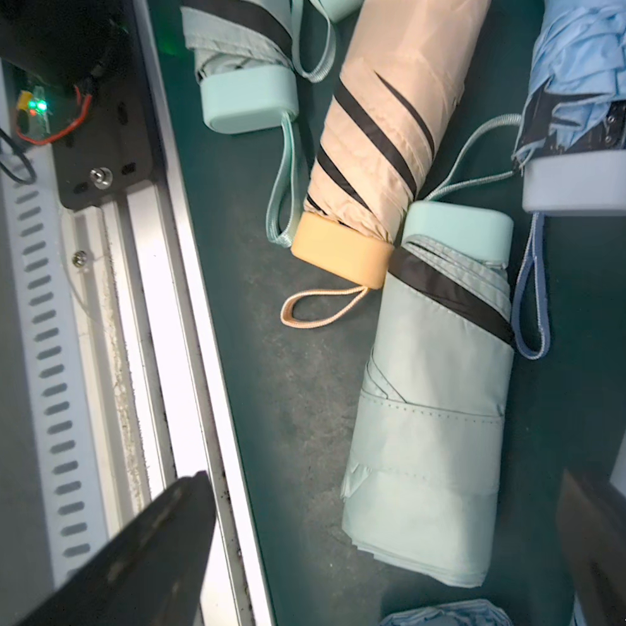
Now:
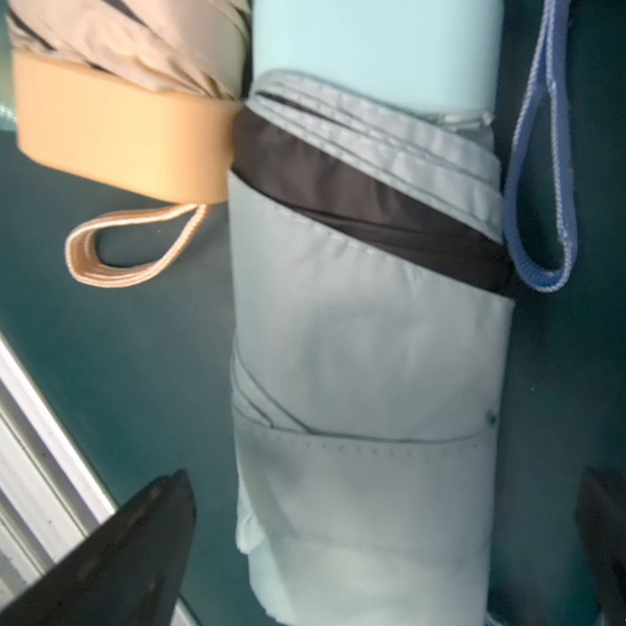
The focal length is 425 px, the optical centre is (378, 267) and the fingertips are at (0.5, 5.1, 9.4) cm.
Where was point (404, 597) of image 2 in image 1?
[445, 517]
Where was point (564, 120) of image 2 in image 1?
[541, 274]
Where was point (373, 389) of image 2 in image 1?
[442, 382]
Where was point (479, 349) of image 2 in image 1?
[495, 367]
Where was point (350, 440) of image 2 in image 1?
[427, 408]
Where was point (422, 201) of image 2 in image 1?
[474, 294]
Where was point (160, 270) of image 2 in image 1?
[330, 321]
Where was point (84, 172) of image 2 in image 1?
[323, 266]
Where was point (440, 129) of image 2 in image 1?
[483, 266]
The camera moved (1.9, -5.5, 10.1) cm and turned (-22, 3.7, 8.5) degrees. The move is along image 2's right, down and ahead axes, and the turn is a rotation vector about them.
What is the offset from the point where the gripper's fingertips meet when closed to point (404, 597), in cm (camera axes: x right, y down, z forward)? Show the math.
Match in image 1: (445, 517)
Lens distortion: small
Corrected for the turn = (445, 517) rotated by (22, -3.7, -8.5) degrees = (430, 321)
Shift in y = 321 - 597 = -276 px
Pixels from centre = 321 - 267 = 54 px
Depth = (focal length * move down - pixels from centre * move ahead) / shift = (425 * (-5.5) - 54 * 10.1) / (-276) = (-2337.5 - 545.4) / (-276) = -2882.9 / (-276) = 10.4 cm
Right of the camera ~ 0.6 cm
Down from the camera ~ 7.6 cm
From the fingertips = (right, down, depth) - fingertips = (0.6, 7.6, 10.4) - (0.5, 5.1, 9.4) = (0.1, 2.5, 1.0) cm
Would closing now pinch that exact spot? no
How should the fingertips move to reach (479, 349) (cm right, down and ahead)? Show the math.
Match in image 1: (495, 367)
Lens distortion: small
Corrected for the turn = (495, 367) rotated by (22, -3.7, -8.5) degrees = (466, 186)
Shift in y = 186 - 349 = -163 px
Pixels from centre = 186 - 267 = -81 px
Depth = (focal length * move down - pixels from centre * move ahead) / shift = (425 * (-5.5) - (-81) * 10.1) / (-163) = (-2337.5 - (-818.1)) / (-163) = -1519.4 / (-163) = 9.3 cm
Right of the camera = (x - centre x) * depth / focal length = (479 - 378) * 9.3 / 425 = 2.2 cm
Down from the camera = (y - centre y) * depth / focal length = (349 - 267) * 9.3 / 425 = 1.8 cm
From the fingertips = (right, down, depth) - fingertips = (2.2, 1.8, 9.3) - (0.5, 5.1, 9.4) = (1.7, -3.3, -0.1) cm
Would closing now pinch that exact spot? no
